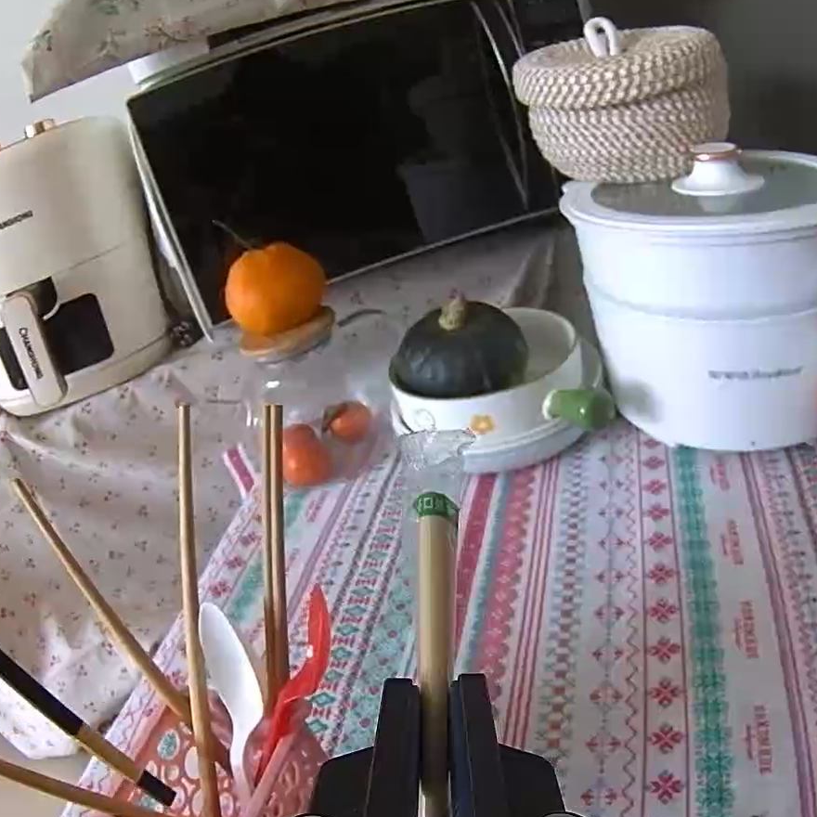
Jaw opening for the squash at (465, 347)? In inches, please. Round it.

About 4 in

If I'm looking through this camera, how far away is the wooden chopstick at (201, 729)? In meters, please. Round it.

About 0.27 m

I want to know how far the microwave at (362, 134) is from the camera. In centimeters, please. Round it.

About 58 cm

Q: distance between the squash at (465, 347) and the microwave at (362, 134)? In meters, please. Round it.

About 0.26 m

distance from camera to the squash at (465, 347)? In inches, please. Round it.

About 20 in

